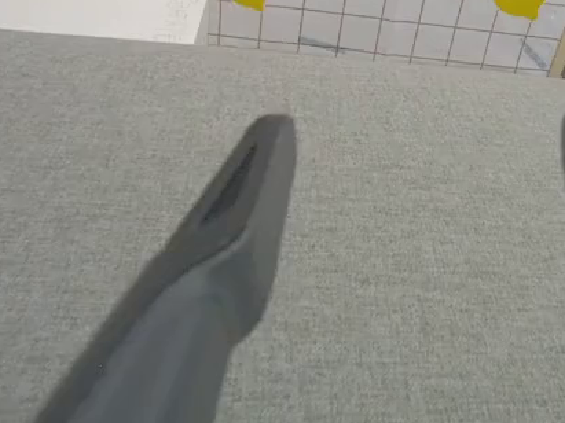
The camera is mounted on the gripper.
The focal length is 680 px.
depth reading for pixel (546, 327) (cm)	20
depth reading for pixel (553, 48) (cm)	86
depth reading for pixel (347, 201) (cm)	23
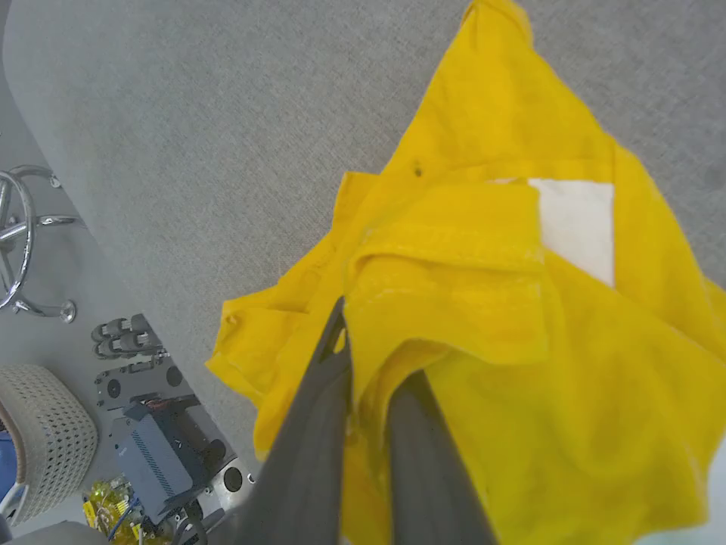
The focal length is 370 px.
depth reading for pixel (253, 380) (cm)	16
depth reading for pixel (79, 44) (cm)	22
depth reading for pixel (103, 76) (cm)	21
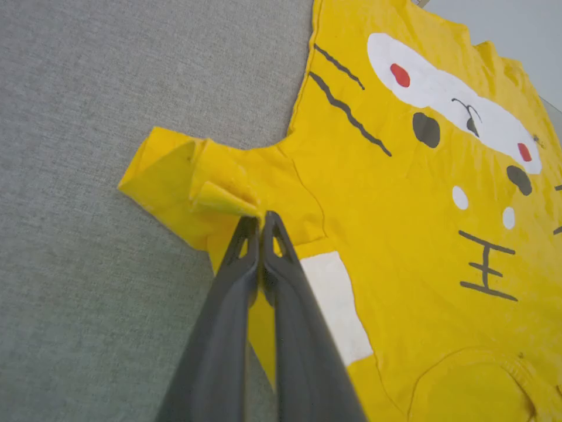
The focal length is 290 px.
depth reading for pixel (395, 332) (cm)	17
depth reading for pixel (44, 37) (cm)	13
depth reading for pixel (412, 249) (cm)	20
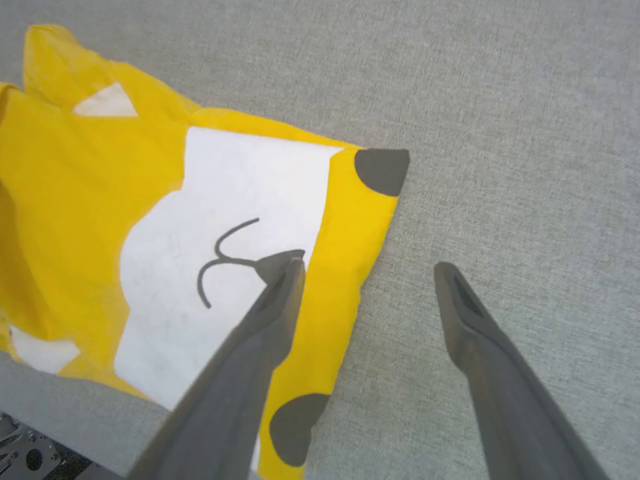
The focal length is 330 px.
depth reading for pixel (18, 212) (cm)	18
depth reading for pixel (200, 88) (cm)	19
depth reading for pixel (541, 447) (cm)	5
